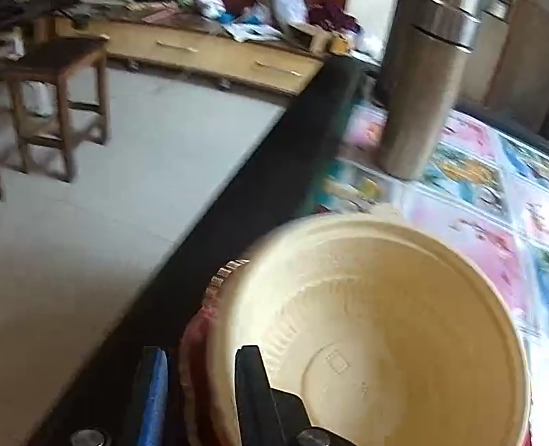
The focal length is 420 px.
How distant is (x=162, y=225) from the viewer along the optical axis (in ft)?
4.494

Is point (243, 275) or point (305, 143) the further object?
point (305, 143)

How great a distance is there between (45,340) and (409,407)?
104.7 centimetres

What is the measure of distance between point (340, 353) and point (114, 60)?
261.1 cm

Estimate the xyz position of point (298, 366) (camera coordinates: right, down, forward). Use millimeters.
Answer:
(12, 63, 181)

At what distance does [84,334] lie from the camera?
1.001m

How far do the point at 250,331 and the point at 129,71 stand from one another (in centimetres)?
248.1

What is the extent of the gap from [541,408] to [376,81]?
492mm

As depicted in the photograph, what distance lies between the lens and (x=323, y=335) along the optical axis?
0.629ft

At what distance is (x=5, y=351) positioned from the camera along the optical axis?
0.900m

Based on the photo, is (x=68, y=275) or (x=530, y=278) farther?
(x=68, y=275)

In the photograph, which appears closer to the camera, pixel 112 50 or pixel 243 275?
pixel 243 275

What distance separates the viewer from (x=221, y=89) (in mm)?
2245

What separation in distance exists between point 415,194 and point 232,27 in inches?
81.40

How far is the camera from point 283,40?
214.5 centimetres

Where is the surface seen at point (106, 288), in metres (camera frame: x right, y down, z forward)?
(-0.476, 0.186, 1.129)

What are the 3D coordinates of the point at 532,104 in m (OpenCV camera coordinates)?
(1.549, -0.698, 2.084)

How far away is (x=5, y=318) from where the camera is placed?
97.2 centimetres

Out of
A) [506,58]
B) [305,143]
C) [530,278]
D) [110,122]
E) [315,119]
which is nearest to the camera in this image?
[530,278]

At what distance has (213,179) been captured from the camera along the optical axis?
161.2 cm

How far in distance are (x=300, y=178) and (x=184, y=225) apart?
1047 mm

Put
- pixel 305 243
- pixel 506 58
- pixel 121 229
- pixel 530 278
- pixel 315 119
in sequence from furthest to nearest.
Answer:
pixel 506 58
pixel 121 229
pixel 315 119
pixel 530 278
pixel 305 243

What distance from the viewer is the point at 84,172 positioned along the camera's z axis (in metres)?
1.504
